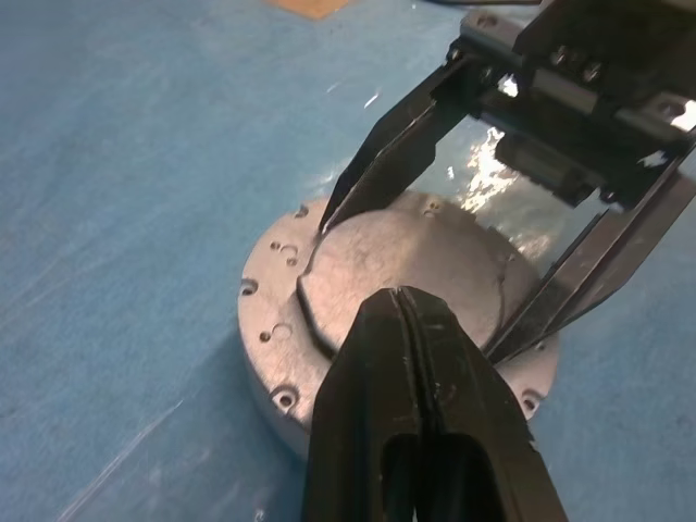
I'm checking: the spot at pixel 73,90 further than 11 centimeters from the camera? yes
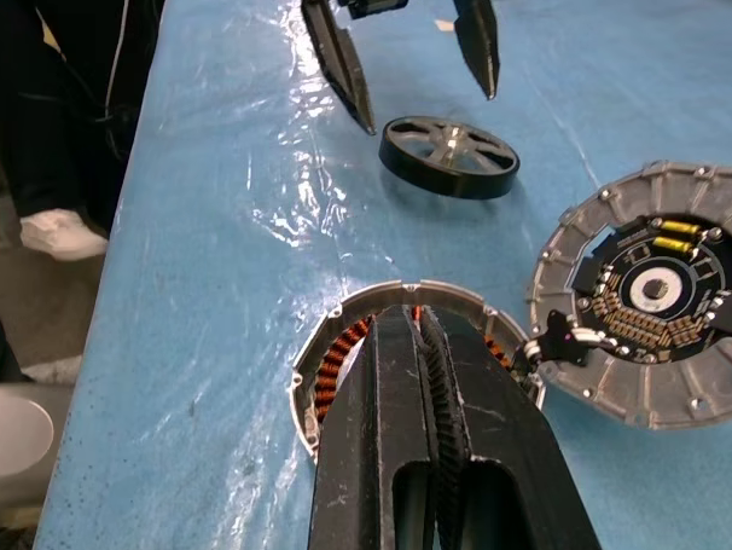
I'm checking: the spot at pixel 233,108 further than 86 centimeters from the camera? no
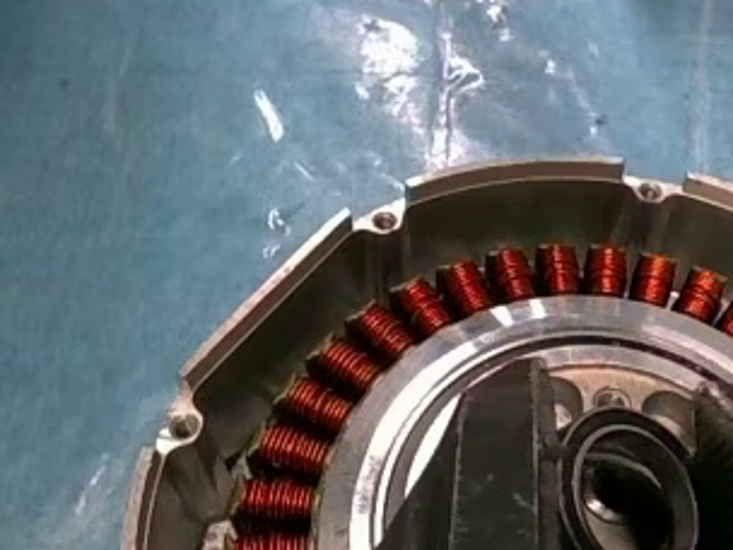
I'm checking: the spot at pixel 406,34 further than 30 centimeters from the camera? no
